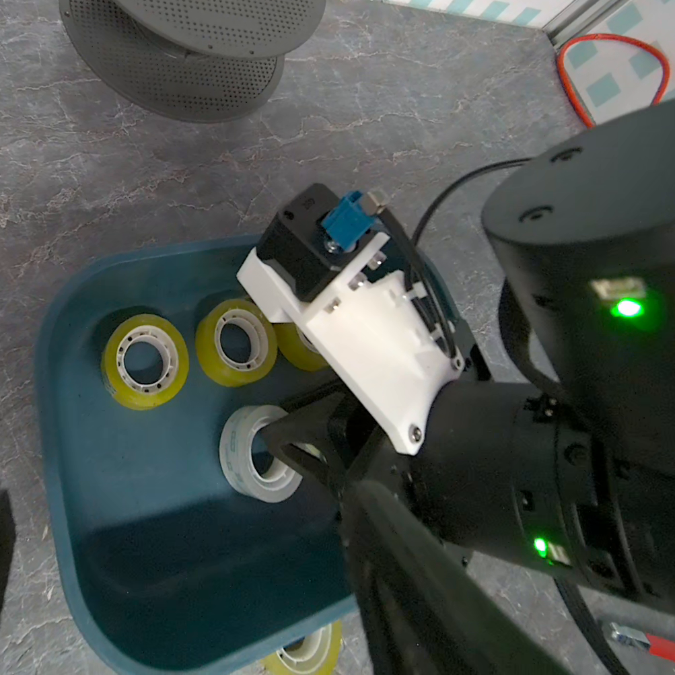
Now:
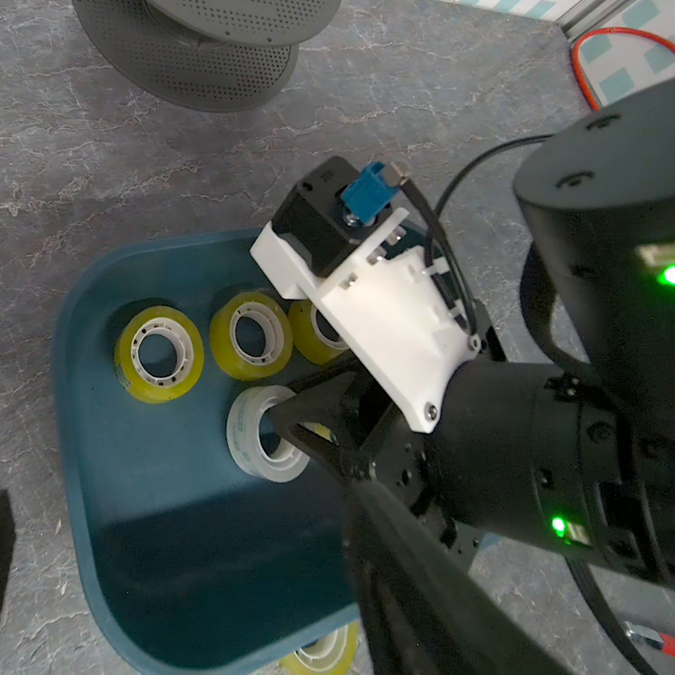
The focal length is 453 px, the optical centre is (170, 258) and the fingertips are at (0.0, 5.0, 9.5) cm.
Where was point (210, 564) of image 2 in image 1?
[196, 568]
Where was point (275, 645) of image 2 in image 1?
[254, 646]
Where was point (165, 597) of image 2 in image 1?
[149, 601]
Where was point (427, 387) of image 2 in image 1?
[411, 409]
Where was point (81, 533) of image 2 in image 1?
[62, 538]
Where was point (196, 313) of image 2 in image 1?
[182, 321]
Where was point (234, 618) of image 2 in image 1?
[216, 621]
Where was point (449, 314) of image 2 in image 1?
[430, 337]
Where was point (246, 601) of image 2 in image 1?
[229, 604]
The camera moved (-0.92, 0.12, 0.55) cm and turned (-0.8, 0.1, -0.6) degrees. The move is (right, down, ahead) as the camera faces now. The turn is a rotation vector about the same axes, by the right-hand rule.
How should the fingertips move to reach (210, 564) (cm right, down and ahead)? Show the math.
Same point in image 1: (196, 568)
Lens distortion: small
With the camera's turn undone = (196, 568) rotated by (0.8, -0.1, 0.6) degrees = (192, 559)
Disparity in x = 192 - 210 = -18 px
Pixels from centre = 192 - 170 = 22 px
Depth = (focal length × move right - pixels from centre × move ahead) / disparity = (453 × (-0.92) - 22 × 0.55) / (-18) = (-416.76 - 12.1) / (-18) = -428.86 / (-18) = 23.8 cm
Right of the camera ≈ 2.1 cm
Down from the camera ≈ 15.1 cm
Offset = (right, down, depth) - fingertips = (2.1, 15.1, 23.8) - (0.0, 5.0, 9.5) = (2.1, 10.1, 14.3) cm
Between the fingers? no
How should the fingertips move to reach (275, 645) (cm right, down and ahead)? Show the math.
Same point in image 1: (254, 646)
Lens distortion: small
With the camera's turn undone = (254, 646) rotated by (0.8, -0.1, 0.6) degrees = (248, 636)
Disparity in x = 248 - 275 = -27 px
Pixels from centre = 248 - 170 = 78 px
Depth = (focal length × move right - pixels from centre × move ahead) / disparity = (453 × (-0.92) - 78 × 0.55) / (-27) = (-416.76 - 42.9) / (-27) = -459.66 / (-27) = 17.0 cm
Right of the camera ≈ 3.9 cm
Down from the camera ≈ 13.7 cm
Offset = (right, down, depth) - fingertips = (3.9, 13.7, 17.0) - (0.0, 5.0, 9.5) = (3.9, 8.7, 7.5) cm
Between the fingers? no
